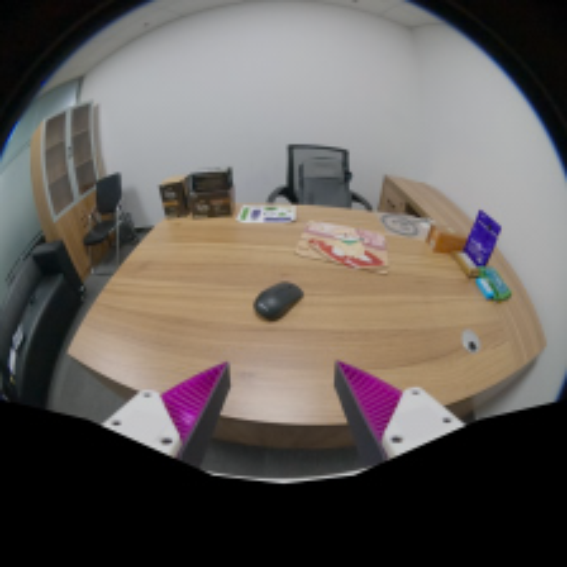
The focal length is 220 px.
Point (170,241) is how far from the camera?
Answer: It's roughly 624 millimeters from the lens.
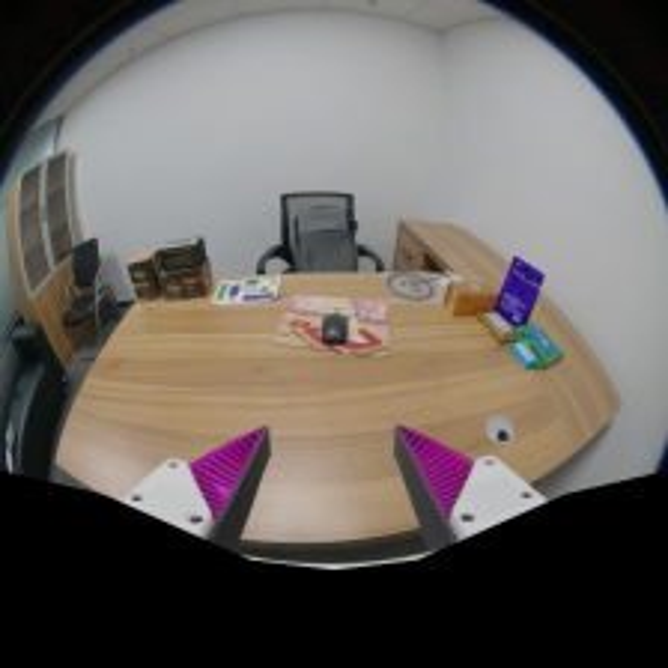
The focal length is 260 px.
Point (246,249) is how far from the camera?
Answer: It's roughly 1829 millimeters from the lens.
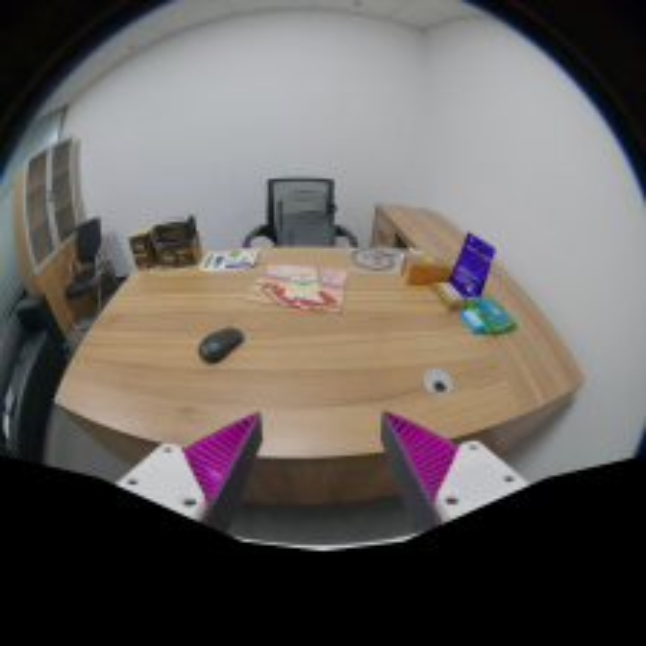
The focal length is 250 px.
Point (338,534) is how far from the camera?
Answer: It's roughly 773 millimeters from the lens.
